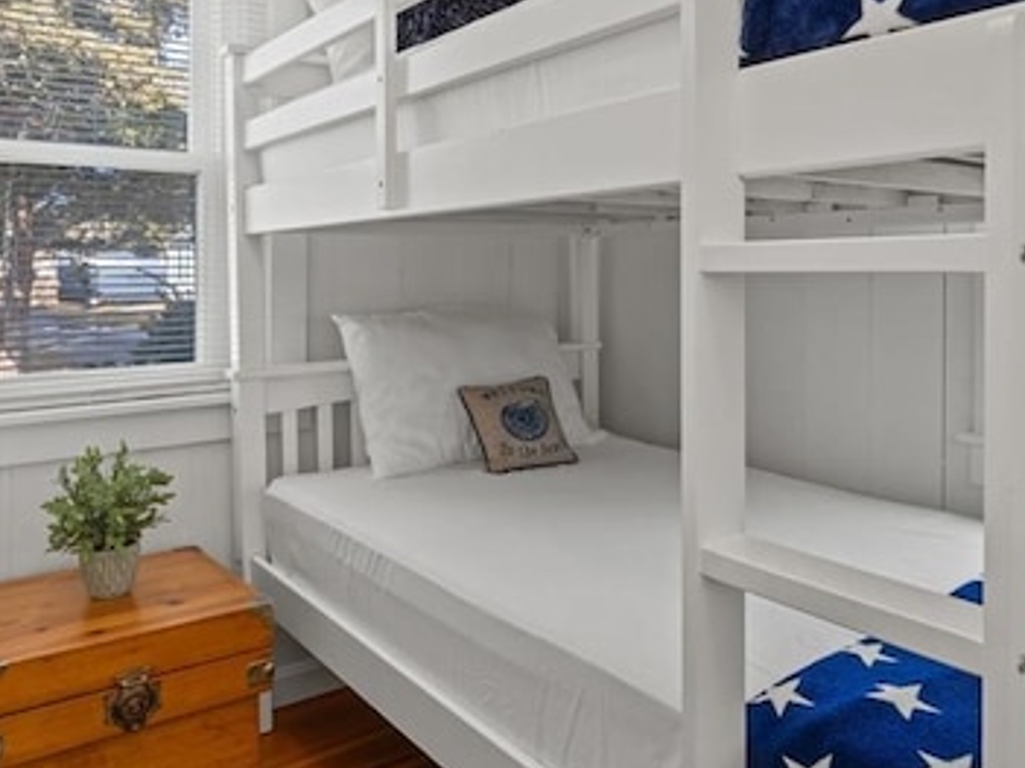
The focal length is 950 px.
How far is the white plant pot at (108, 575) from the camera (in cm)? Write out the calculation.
Edge pixels: (77, 563), (139, 563)
Physical size ≈ 12.8 cm
Apparent size = 139 - 77 = 62 px
Distance = focal length × physical size / apparent size = 950 × 12.8 / 62 = 196.1 cm
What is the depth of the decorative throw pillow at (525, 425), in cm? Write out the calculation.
Edge pixels: (458, 389), (577, 461)
Physical size ≈ 37.7 cm
Apparent size = √((577 - 458)² + (461 - 389)²) = 139 px
Distance = focal length × physical size / apparent size = 950 × 37.7 / 139 = 257.7 cm
